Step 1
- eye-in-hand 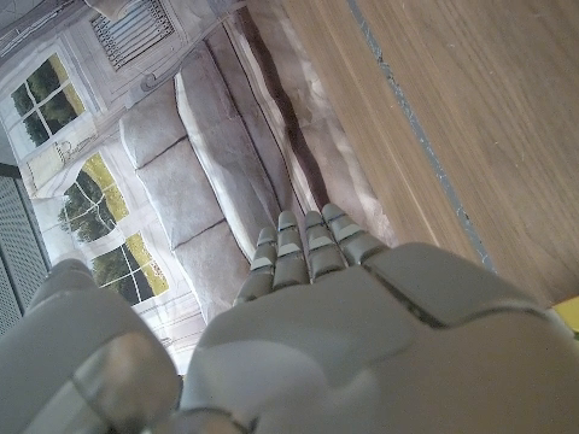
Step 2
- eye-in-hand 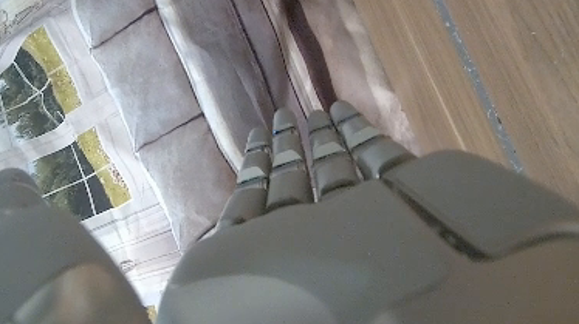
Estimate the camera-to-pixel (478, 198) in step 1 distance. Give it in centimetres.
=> 29.2 cm
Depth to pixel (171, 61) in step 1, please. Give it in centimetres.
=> 64.4 cm
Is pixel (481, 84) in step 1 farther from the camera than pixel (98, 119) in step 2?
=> no
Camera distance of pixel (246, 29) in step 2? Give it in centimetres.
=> 56.9 cm
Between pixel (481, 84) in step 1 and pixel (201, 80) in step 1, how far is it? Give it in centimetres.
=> 52.1 cm
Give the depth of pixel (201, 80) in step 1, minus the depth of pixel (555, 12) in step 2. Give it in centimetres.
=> 35.7 cm
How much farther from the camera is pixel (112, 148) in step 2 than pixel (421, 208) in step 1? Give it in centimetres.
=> 18.1 cm
